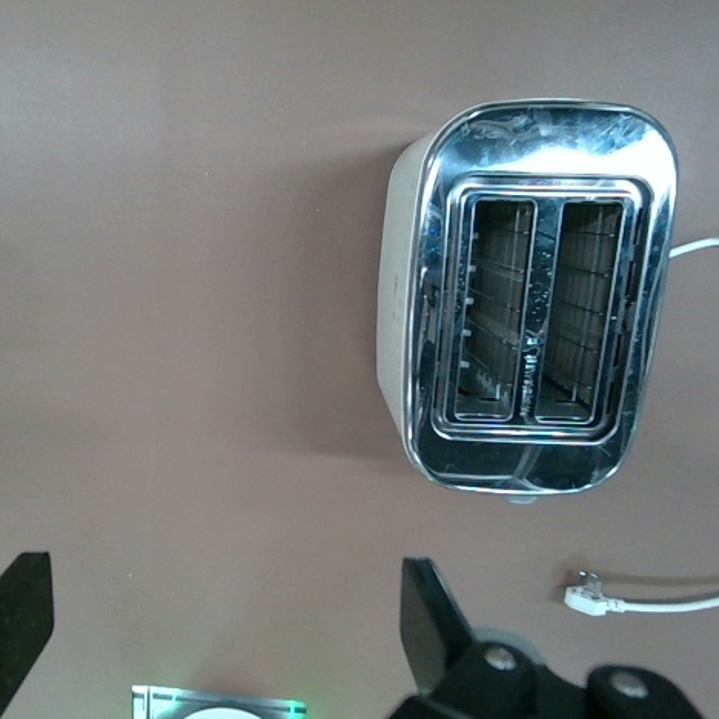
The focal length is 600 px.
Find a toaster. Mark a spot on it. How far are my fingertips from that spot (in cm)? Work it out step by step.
Where the fingertips would meet: pixel (232, 569), depth ~ 16.4 cm
Toaster: pixel (529, 220), depth ~ 36.3 cm
Forward = object depth - fingertip depth = 36.3 - 16.4 = 19.9 cm
Right of the fingertips ~ 16.9 cm
Down from the fingertips ~ -14.1 cm
Straight-line distance = sqrt(forward**2 + right**2 + down**2) = sqrt(19.9**2 + 16.9**2 + (-14.1)**2) = 29.7 cm
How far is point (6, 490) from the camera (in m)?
0.616
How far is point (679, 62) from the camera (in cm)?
49.8
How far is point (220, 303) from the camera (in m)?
0.562
